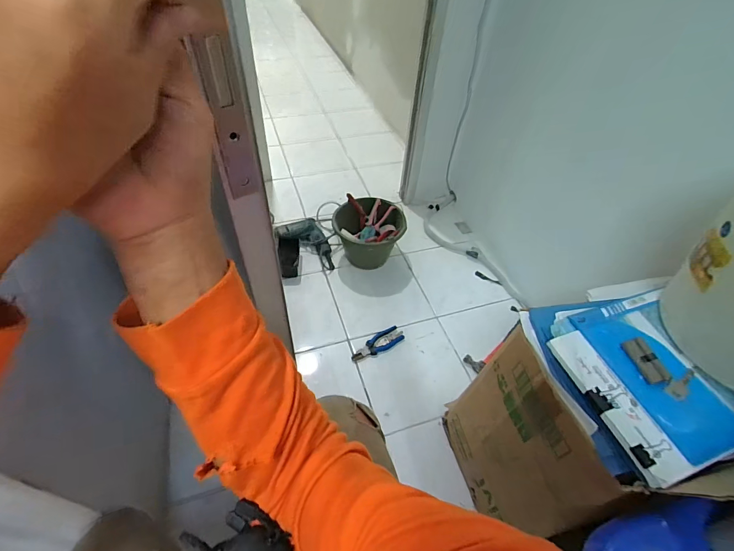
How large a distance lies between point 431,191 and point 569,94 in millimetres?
587

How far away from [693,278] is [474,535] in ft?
1.619

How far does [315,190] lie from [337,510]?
153.3 centimetres

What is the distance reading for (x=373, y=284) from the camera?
4.170ft

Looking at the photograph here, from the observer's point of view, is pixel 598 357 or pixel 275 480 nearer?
pixel 275 480

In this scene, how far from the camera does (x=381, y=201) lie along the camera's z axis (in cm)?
128.8

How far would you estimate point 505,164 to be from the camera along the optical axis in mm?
1314

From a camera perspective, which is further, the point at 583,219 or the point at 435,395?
the point at 435,395

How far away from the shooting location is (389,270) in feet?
4.182

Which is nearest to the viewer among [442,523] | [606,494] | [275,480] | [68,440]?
[442,523]

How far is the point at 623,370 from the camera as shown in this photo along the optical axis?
1.715 ft

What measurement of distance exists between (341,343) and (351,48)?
6.957 feet

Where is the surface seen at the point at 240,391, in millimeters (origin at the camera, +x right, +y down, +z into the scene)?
(-90, 83, 263)

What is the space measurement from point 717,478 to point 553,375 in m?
0.195

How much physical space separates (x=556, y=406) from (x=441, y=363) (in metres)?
0.564

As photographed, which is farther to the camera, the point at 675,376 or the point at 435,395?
the point at 435,395

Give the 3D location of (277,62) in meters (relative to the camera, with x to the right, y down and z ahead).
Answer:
(-0.597, -1.416, 2.448)

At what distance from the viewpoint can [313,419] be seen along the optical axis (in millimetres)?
317

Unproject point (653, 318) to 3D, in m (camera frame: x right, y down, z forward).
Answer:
(0.433, 0.065, 0.556)

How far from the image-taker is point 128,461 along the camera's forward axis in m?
0.649

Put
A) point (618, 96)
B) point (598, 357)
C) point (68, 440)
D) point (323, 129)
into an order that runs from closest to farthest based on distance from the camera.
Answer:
point (598, 357) → point (68, 440) → point (618, 96) → point (323, 129)

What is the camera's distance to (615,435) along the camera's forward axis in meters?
0.476

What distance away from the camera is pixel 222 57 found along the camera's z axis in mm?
226
